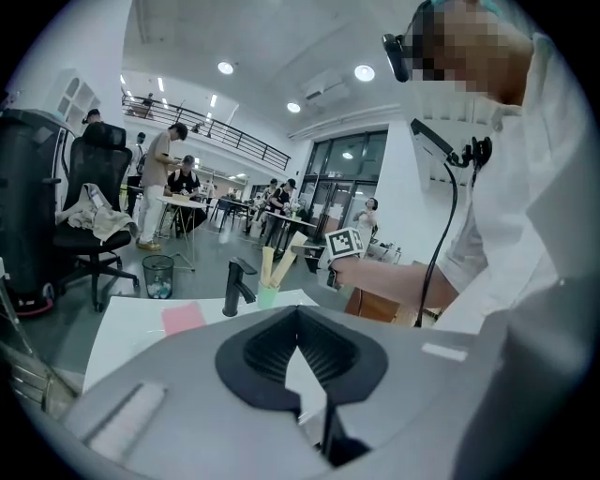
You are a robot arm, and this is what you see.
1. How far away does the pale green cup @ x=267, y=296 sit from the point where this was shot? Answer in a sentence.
The pale green cup @ x=267, y=296 sits 1.5 feet from the camera.
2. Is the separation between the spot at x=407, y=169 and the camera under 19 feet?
Yes
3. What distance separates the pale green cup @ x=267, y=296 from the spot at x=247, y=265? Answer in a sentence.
The actual distance between the pale green cup @ x=267, y=296 and the spot at x=247, y=265 is close to 0.5 feet.
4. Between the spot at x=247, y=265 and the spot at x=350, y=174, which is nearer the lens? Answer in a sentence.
In this photo, of the spot at x=350, y=174 and the spot at x=247, y=265, the one closer to the camera is the spot at x=247, y=265.
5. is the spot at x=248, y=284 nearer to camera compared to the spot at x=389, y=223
Yes
